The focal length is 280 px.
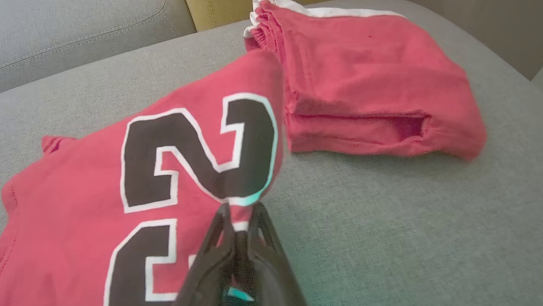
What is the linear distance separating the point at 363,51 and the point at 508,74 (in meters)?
0.162

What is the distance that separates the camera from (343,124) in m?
0.201

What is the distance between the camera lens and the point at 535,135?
239mm

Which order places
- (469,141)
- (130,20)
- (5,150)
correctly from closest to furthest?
(469,141) < (5,150) < (130,20)

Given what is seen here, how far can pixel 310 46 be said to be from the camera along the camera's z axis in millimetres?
222

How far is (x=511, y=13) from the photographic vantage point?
44.1 cm

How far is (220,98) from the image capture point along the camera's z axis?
10.7 cm

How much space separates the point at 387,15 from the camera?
28.9 cm

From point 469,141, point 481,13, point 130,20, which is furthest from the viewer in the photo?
point 130,20

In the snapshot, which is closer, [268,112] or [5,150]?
[268,112]

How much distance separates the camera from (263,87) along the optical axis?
0.106 m

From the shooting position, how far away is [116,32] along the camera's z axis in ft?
1.544

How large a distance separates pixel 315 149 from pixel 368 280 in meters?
0.095

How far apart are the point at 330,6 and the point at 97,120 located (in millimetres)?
325

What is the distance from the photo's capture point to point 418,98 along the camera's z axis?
20.3 cm

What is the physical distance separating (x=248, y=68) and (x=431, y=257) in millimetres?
158

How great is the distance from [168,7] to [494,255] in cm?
57.1

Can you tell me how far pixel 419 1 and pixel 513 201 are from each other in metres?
0.384

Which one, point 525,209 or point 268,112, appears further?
point 525,209

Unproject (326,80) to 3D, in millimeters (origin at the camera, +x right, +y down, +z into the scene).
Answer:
(37, -49, 205)

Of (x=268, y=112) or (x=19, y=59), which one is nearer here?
(x=268, y=112)

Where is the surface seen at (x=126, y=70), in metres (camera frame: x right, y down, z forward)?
(-0.161, -0.092, 0.307)

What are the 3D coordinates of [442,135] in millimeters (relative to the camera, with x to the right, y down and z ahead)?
(107, -10, 191)
